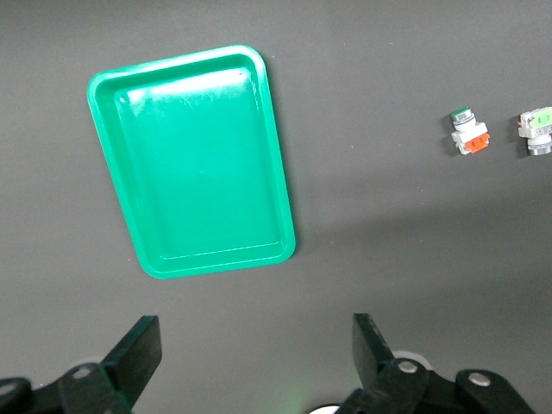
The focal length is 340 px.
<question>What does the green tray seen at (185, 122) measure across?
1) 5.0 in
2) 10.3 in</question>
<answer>2) 10.3 in</answer>
